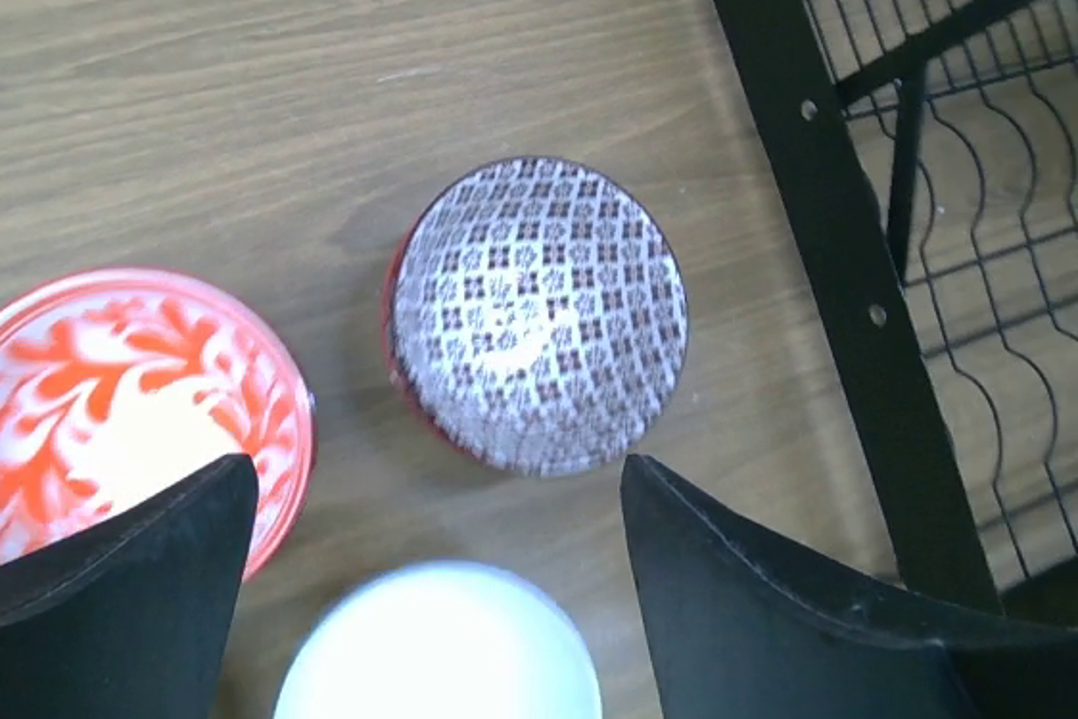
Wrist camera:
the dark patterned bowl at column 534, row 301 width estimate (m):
0.11
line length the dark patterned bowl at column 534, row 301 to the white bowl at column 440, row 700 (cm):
17
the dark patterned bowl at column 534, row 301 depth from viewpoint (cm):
33
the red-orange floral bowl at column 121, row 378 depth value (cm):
28
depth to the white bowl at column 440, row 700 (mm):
283
